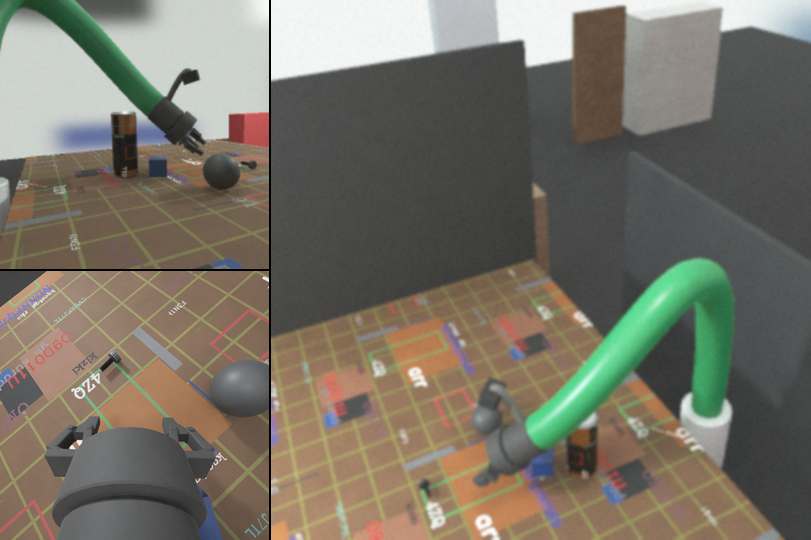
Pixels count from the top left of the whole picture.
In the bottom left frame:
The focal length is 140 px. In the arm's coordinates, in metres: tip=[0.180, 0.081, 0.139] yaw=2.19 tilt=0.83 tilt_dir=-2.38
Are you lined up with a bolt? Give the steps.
Bolt: pixel (111, 360)
Going straight down, the gripper lands at: (136, 425)
Gap right in the picture ≈ -0.036 m
Gap up in the picture ≈ 0.092 m
Picture right, in the arm's axes = (cos(yaw), sin(yaw)) = (cos(2.19), sin(2.19)) = (-0.580, 0.814)
Picture up, in the arm's axes = (-sin(yaw), cos(yaw)) = (-0.814, -0.580)
Move = gap right × picture right + gap up × picture up = -0.036 × (-0.580, 0.814) + 0.092 × (-0.814, -0.580) = (-0.054, -0.083) m
Goal = tip + move = (0.180, 0.081) + (-0.054, -0.083) = (0.126, -0.002) m
Length of the move = √((-0.054)² + (-0.083)²) = 0.099 m
Lined up (within 0.02 m)? 0.099 ≥ 0.02, so no
